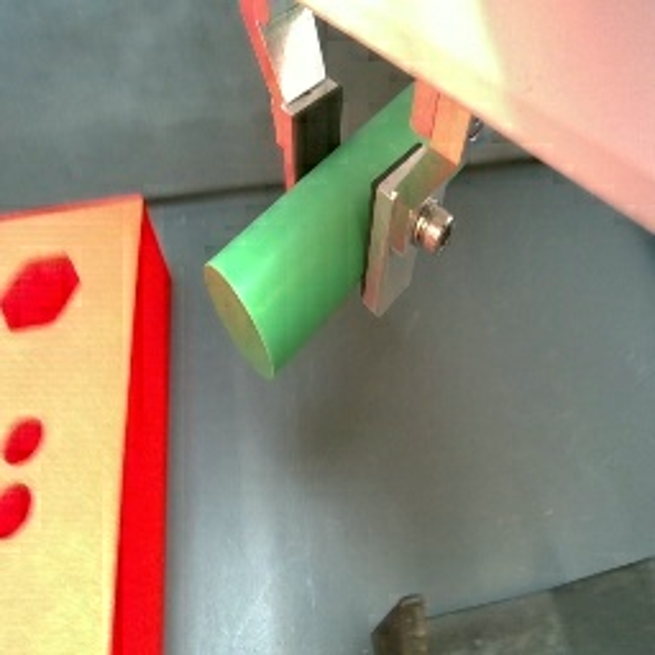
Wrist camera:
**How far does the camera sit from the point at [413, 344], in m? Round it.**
0.23

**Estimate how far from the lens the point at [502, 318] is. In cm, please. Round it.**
24

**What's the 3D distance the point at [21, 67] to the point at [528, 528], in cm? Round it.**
35

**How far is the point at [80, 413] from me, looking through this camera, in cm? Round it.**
16

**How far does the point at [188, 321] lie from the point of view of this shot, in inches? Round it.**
9

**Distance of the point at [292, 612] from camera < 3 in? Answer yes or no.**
No

